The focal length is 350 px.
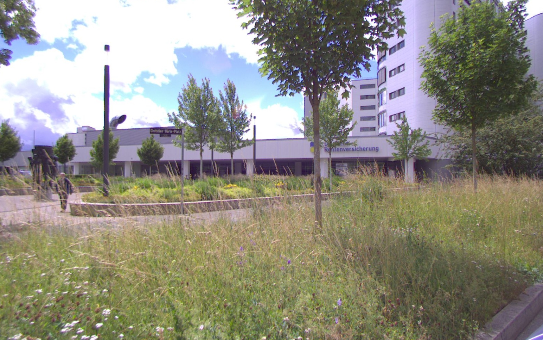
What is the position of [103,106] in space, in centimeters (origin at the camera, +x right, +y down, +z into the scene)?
(-639, -232, 1296)

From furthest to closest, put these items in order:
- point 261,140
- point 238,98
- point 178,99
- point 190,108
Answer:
point 261,140, point 238,98, point 178,99, point 190,108

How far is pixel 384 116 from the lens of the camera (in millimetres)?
55139

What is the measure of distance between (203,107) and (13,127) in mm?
21650

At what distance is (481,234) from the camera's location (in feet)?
20.8

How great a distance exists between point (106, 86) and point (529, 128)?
758 inches

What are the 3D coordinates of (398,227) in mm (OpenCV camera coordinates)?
(2463, 1080, 6956)

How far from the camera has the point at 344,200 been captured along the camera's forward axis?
9.31 meters

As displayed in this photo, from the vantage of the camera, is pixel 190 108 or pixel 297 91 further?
pixel 190 108

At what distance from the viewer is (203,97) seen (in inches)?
819

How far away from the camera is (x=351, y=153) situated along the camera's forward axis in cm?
4243

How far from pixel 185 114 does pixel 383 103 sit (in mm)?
41658

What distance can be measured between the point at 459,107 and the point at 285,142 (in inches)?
1272

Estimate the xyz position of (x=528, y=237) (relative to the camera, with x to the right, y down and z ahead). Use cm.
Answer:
(422, 107, 600)

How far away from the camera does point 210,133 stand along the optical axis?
22110mm

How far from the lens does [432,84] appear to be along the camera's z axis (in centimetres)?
1242

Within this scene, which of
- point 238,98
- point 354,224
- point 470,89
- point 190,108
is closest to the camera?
point 354,224

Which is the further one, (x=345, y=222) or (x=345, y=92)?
(x=345, y=222)

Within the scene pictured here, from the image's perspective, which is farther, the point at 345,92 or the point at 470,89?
the point at 470,89

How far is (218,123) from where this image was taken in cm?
2013

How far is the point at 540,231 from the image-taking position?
22.6ft

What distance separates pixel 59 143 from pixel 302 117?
27.6m

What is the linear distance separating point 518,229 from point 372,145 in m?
36.1
